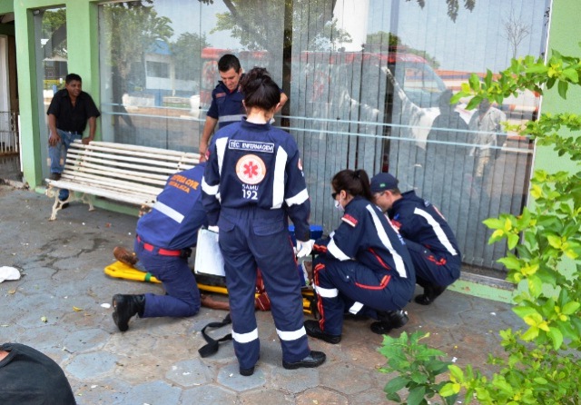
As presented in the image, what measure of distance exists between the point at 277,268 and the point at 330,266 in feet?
1.91

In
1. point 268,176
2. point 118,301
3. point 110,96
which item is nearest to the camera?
point 268,176

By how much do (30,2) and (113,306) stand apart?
5961 millimetres

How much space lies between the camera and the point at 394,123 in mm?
5180

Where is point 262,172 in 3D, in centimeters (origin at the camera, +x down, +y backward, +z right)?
(-17, -319, -16)

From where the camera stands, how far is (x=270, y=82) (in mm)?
3246

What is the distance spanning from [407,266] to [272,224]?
1011mm

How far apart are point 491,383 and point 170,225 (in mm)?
2830

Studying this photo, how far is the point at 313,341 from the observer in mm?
3906

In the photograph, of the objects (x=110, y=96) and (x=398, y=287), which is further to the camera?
(x=110, y=96)

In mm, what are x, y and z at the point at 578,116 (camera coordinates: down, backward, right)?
(-232, -1520, 781)

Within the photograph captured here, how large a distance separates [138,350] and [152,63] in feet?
13.8

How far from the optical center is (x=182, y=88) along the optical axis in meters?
6.61

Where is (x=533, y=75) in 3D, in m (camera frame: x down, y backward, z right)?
(-0.31, -1.35, 0.59)

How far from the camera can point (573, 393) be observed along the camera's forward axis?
162 cm

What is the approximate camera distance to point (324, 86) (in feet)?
18.1

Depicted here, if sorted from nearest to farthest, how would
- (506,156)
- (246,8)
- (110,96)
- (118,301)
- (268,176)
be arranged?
(268,176) → (118,301) → (506,156) → (246,8) → (110,96)

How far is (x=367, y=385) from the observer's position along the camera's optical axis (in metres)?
3.36

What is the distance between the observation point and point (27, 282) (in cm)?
487

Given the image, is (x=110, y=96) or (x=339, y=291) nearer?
(x=339, y=291)

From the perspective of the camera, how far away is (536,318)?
1.16 metres

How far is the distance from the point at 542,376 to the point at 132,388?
241 cm

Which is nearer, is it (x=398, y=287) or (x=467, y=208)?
(x=398, y=287)
